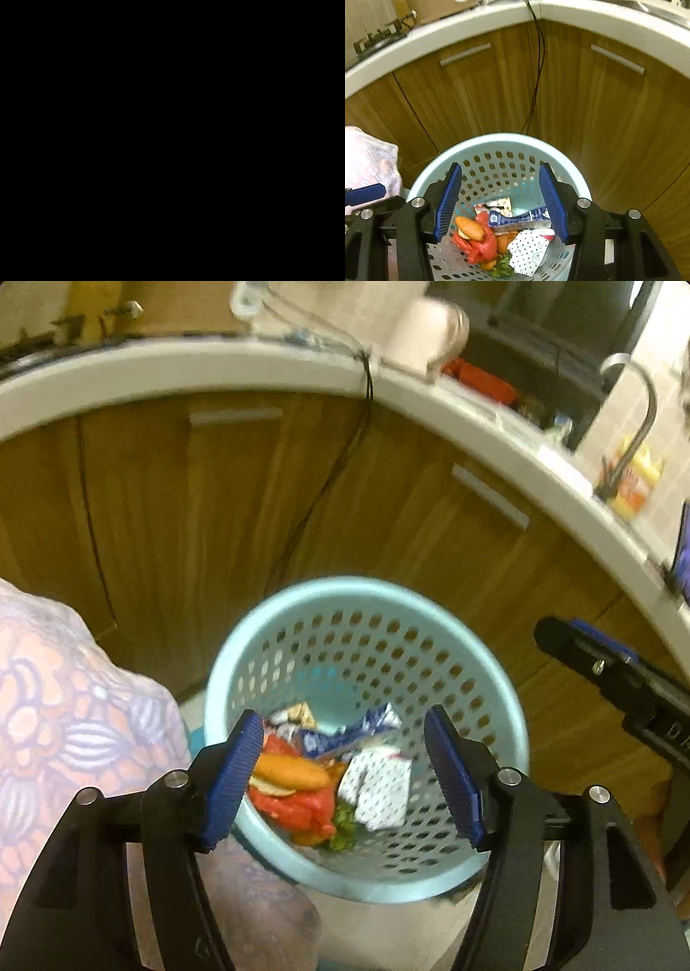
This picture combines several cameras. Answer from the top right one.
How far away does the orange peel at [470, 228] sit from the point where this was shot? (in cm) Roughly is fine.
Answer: 30
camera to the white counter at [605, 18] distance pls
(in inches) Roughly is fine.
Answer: 10
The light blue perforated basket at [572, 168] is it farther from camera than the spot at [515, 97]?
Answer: Nope.
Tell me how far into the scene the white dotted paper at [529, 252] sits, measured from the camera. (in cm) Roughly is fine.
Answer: 30
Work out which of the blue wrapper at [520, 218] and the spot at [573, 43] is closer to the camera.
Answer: blue wrapper at [520, 218]
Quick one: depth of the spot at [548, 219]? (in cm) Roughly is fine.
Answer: 33
